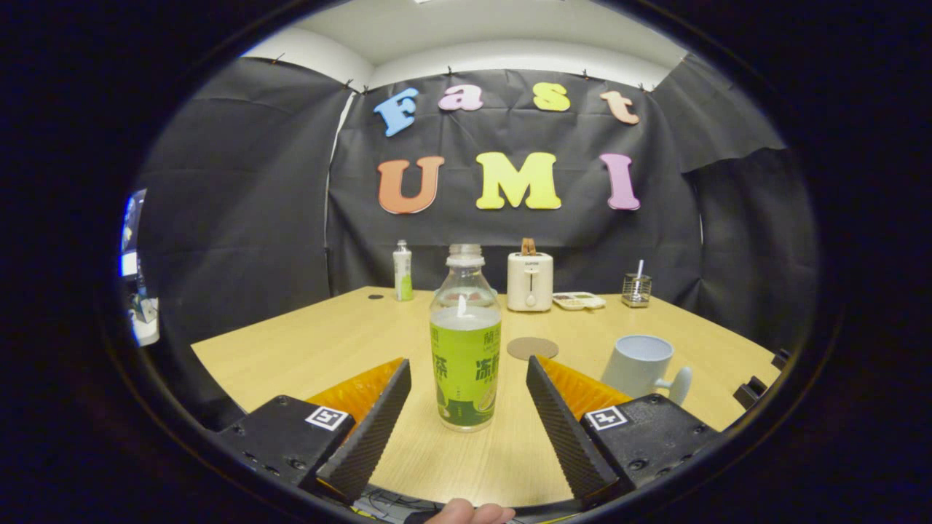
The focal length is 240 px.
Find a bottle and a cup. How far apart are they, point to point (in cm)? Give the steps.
Bottle: pixel (464, 306), depth: about 15.7 cm
Cup: pixel (626, 373), depth: about 16.6 cm
Gap in the image plane: about 17.8 cm
Depth gap = 16.6 - 15.7 = 0.9 cm
Total distance = sqrt(gap in the image plane^2 + depth gap^2) = sqrt(17.8^2 + 0.9^2) = 17.8 cm
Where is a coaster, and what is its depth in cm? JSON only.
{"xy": [526, 346], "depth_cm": 37.7}
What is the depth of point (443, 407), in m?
0.17
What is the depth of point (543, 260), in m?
0.58
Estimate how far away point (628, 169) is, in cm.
77.1
